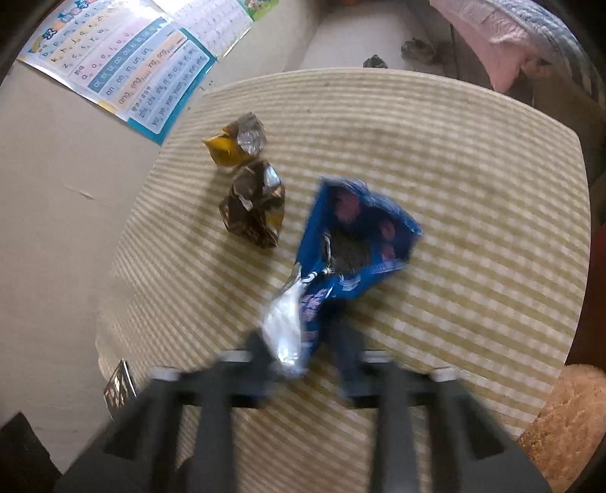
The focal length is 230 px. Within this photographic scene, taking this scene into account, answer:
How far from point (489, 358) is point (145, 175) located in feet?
2.238

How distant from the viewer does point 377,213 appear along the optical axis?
11.5 cm

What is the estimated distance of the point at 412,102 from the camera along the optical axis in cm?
14.4

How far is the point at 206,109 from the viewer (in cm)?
28.9

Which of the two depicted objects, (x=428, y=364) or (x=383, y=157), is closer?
(x=428, y=364)

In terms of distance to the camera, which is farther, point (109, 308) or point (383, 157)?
point (109, 308)

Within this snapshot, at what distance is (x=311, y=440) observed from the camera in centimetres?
11.7

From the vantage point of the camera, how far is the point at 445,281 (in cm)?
11.1

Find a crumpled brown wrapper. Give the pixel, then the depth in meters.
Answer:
[254, 212], 0.147 meters

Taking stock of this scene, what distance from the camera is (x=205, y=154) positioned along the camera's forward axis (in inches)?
9.54

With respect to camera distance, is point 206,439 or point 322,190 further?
point 322,190

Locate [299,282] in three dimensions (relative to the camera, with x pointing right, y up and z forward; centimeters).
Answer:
(-0.2, -1.1, 9.7)

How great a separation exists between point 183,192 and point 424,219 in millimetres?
248

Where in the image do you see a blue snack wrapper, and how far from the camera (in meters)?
[341,243], 0.118 meters

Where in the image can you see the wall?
(69, 151)

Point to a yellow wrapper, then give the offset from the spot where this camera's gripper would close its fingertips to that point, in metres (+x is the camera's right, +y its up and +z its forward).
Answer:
[235,146], offset (-0.062, 0.135, 0.059)

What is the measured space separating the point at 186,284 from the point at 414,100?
26.0cm

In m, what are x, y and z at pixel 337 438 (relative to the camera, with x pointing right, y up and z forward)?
(0.021, -0.113, 0.111)

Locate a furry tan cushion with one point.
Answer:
(568, 417)

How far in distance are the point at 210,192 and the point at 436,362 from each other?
0.771 feet

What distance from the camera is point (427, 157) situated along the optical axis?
0.131 meters

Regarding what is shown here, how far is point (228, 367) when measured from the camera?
7.1 cm
